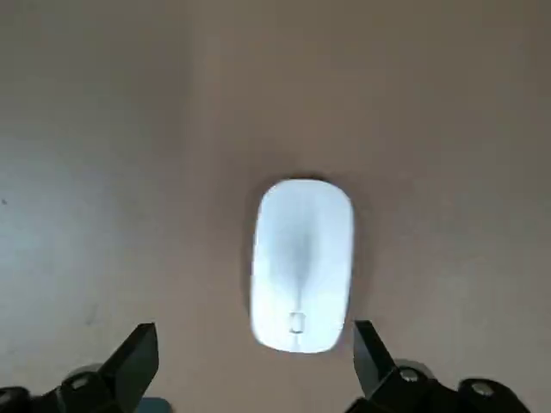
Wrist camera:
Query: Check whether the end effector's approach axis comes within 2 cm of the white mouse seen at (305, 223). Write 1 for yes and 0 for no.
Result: 0
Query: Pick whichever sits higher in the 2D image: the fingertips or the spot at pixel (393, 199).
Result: In the 2D image, the spot at pixel (393, 199) appears higher than the fingertips.
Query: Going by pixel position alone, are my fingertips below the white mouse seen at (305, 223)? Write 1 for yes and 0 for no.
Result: 1.
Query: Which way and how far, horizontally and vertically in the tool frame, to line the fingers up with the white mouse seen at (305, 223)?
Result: It's 2.6 cm to the right and 3.8 cm up in the gripper's frame.
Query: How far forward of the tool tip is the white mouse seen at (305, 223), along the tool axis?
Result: About 6.0 cm, forward only.
